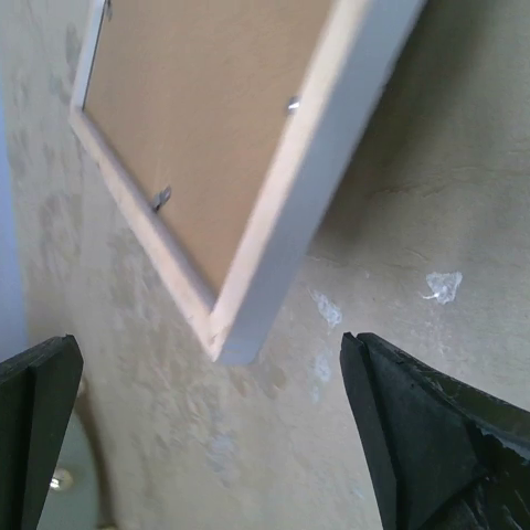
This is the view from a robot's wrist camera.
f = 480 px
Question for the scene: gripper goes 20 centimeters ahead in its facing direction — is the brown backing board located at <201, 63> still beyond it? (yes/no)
No.

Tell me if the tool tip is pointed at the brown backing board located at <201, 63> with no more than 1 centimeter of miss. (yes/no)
No.

